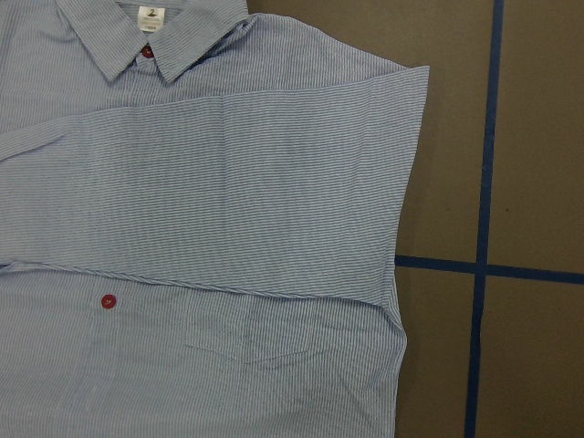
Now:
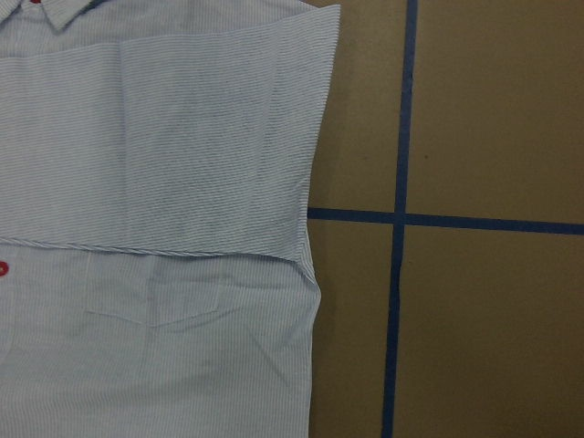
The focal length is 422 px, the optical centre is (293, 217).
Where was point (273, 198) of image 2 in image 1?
[363, 245]
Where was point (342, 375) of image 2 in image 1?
[424, 418]
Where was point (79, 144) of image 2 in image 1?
[184, 188]
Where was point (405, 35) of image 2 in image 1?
[488, 94]
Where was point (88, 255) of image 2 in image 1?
[189, 292]
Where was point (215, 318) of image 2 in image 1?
[305, 357]
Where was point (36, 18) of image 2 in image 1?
[149, 71]
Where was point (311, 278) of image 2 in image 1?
[398, 324]
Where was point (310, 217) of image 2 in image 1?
[397, 265]
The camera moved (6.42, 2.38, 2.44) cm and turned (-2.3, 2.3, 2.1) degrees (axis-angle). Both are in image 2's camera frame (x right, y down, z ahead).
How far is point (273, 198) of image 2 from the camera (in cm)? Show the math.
Same point in image 1: (363, 245)
Lens distortion: small
Without the rotation = (363, 245) rotated by (2.3, -2.3, -2.1) degrees = (346, 226)
Shift in x = 346 - 273 = 73 px
Pixels from centre = 346 - 293 = 53 px
Depth = (focal length · move right - pixels from centre · move ahead) / shift = (422 · 6.42 - 53 · 2.44) / 73 = (2709.24 - 129.32) / 73 = 2579.92 / 73 = 35.3 cm
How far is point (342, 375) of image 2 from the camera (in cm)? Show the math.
Same point in image 1: (424, 418)
Lens distortion: small
Without the rotation = (424, 418) rotated by (2.3, -2.3, -2.1) degrees = (410, 391)
Shift in x = 410 - 342 = 68 px
Pixels from centre = 410 - 293 = 117 px
Depth = (focal length · move right - pixels from centre · move ahead) / shift = (422 · 6.42 - 117 · 2.44) / 68 = (2709.24 - 285.48) / 68 = 2423.76 / 68 = 35.6 cm
